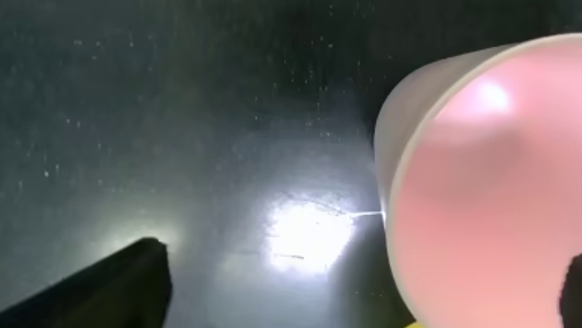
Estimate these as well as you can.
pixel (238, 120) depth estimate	184 mm
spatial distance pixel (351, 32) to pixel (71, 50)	99 mm
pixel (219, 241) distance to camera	193 mm
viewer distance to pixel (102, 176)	187 mm
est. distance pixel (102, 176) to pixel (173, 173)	25 mm
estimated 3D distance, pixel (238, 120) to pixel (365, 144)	49 mm
